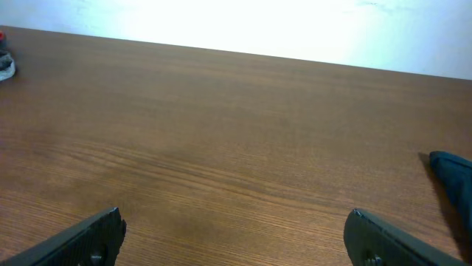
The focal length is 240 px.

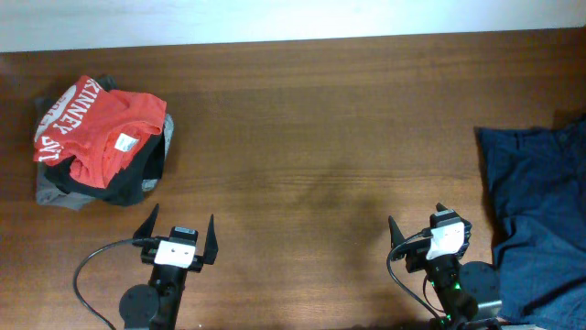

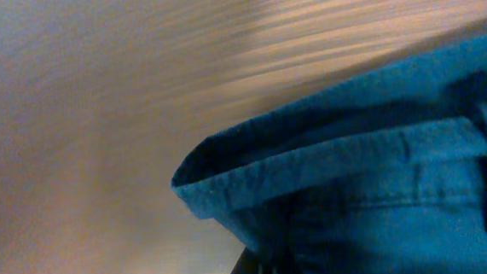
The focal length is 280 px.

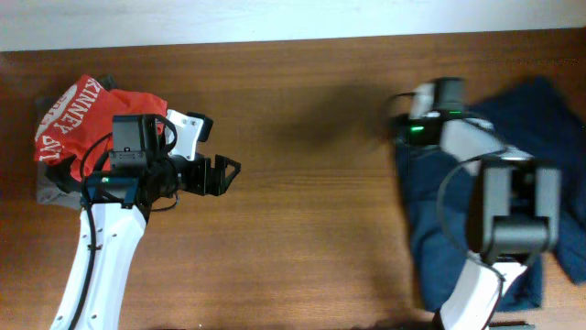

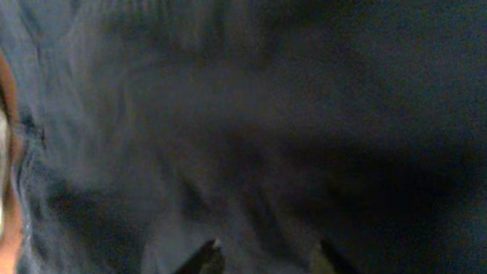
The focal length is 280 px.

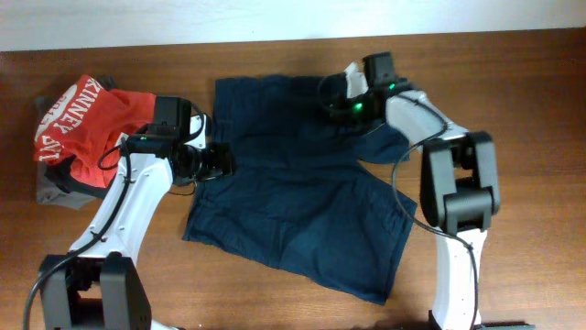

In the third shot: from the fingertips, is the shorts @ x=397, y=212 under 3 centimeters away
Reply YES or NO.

NO

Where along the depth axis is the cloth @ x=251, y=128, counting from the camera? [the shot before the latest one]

Relative to the camera, the cloth @ x=251, y=128 sits at a depth of 12.4 centimeters.

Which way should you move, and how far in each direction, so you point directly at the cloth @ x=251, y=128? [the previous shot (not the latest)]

To face the cloth @ x=251, y=128 head-on, the hand should translate 0.7 centimeters left and 2.9 centimeters up.

